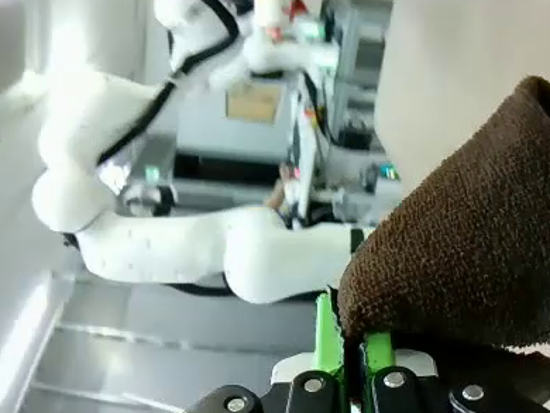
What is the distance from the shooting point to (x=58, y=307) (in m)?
3.710

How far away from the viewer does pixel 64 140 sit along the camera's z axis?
0.791 metres

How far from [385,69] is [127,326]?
341.4 cm

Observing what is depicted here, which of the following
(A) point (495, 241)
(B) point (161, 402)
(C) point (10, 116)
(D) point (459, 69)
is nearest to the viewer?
(A) point (495, 241)

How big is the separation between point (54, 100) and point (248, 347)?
2340 millimetres

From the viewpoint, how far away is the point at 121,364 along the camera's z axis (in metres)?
3.534

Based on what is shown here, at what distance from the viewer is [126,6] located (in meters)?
4.592

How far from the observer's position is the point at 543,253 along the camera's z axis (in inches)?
4.34

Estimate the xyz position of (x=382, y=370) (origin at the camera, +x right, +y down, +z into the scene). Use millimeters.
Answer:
(23, 36, 106)

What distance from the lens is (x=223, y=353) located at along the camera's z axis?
12.571ft

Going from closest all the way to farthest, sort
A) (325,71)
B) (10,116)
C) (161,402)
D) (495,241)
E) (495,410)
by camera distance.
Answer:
(495,410) < (495,241) < (325,71) < (10,116) < (161,402)

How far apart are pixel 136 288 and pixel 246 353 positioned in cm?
105.3

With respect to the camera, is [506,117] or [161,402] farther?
[161,402]

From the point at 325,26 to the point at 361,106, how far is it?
46.0 centimetres

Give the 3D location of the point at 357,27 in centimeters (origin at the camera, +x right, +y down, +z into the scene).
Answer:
(34.5, -76.7, 210.3)

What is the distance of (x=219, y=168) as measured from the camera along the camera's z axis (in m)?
5.817

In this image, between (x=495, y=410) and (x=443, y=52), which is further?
(x=443, y=52)

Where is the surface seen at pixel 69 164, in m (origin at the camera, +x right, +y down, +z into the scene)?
(-0.336, -0.064, 0.798)

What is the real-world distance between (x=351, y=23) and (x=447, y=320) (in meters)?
2.148

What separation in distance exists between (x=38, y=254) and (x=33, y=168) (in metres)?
0.628

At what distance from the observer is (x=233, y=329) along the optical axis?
4.000m

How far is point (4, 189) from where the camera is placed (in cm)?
288.4

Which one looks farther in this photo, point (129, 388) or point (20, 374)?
point (129, 388)
